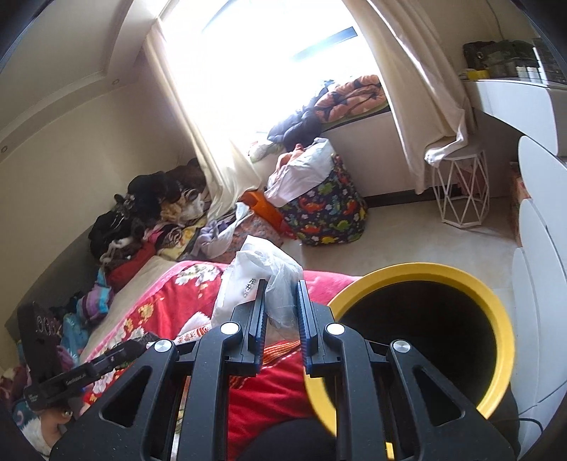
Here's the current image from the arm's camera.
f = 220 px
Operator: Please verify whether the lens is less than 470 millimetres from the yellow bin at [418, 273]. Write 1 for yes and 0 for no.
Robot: 1
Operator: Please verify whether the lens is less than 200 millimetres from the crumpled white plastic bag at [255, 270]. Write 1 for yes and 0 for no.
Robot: 1
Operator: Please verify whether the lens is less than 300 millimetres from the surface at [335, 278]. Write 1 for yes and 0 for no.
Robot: 0
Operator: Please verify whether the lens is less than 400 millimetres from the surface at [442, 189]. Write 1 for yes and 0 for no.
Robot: 0
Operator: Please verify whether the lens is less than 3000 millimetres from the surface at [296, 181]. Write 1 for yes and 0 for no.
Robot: 1
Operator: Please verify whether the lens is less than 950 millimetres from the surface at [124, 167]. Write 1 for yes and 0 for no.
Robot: 0
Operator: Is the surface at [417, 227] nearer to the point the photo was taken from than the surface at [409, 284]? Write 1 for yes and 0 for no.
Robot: 0
